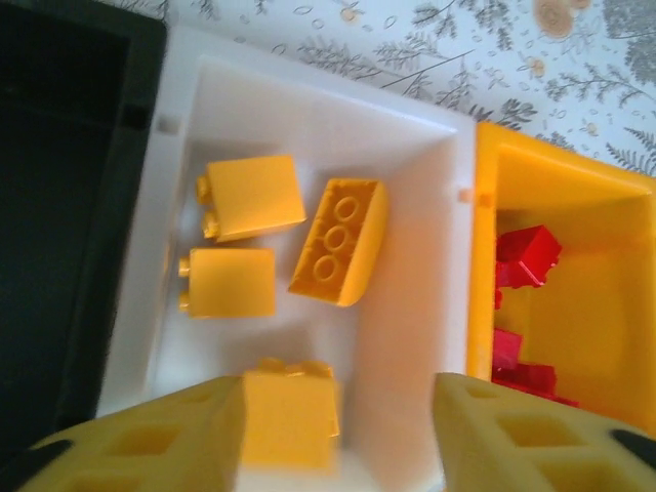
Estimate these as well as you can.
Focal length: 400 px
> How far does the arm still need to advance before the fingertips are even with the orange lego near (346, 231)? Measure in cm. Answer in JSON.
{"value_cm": 10.5}
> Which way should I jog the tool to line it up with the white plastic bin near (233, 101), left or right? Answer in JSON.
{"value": "left"}
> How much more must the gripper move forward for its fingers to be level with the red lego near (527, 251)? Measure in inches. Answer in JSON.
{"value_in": 5.3}
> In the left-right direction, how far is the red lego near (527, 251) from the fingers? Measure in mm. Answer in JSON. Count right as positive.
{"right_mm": 109}
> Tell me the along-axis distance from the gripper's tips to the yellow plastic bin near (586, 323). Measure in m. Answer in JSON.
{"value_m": 0.113}
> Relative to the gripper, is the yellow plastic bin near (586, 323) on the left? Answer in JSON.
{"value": false}
